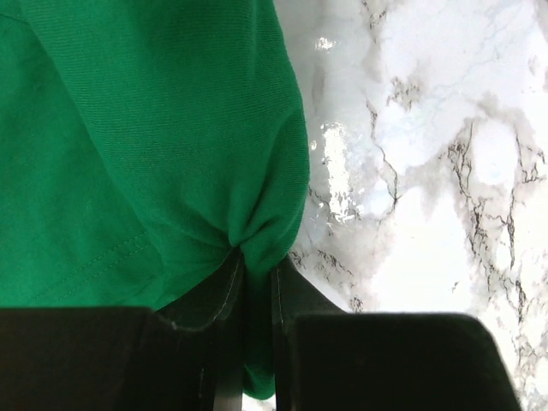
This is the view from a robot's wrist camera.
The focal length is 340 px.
[INFO] pixel of the fabric: <145, 128>
[INFO] the point at <223, 46> camera depth: 3.8 inches.
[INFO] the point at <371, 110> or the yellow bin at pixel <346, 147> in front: Not in this picture.
[INFO] range to the point at <215, 199>: 4.4 inches.
